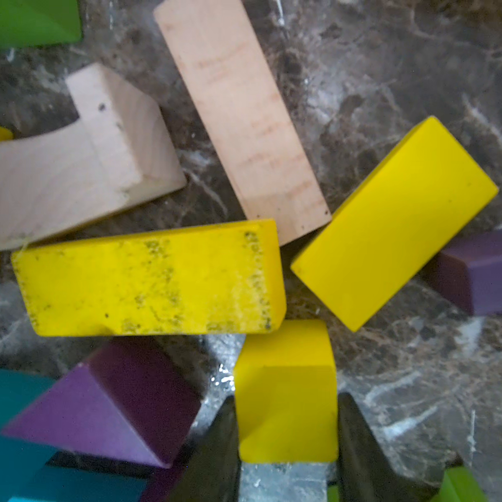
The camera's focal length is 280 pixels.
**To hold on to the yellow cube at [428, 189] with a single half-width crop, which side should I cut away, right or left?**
Left

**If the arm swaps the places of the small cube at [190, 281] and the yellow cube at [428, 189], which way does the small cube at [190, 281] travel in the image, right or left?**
Right

